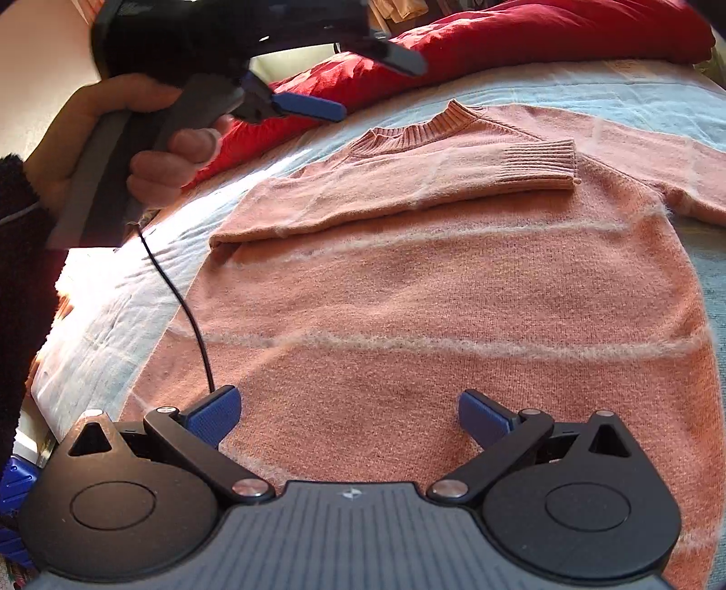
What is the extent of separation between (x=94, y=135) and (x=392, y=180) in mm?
263

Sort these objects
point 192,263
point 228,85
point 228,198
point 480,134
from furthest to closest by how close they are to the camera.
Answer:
1. point 228,198
2. point 192,263
3. point 480,134
4. point 228,85

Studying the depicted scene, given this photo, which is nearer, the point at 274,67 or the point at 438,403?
the point at 438,403

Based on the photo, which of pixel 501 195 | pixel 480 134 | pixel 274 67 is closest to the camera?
pixel 501 195

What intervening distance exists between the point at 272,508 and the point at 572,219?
0.22 meters

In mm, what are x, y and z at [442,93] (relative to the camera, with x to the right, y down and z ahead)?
(157, -377, 479)

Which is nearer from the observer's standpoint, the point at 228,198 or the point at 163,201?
the point at 163,201

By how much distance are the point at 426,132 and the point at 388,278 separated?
0.24 meters

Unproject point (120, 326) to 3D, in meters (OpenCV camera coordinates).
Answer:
(-0.394, 0.024, 0.481)

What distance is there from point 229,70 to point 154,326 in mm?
363

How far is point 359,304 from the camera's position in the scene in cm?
22.7

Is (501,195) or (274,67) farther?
(274,67)

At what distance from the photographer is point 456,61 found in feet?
1.56

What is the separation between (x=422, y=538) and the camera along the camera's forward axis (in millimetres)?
44

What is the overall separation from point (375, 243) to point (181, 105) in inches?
6.71

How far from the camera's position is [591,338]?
0.14 m

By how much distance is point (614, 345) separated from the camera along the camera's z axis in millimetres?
129

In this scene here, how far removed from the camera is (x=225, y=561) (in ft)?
0.12

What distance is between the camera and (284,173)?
54.9 cm

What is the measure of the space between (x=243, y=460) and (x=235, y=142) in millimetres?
808

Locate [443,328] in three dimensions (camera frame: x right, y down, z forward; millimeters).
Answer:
(51, 8, 182)

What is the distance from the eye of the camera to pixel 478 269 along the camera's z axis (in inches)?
7.74

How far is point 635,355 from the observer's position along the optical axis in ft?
0.39
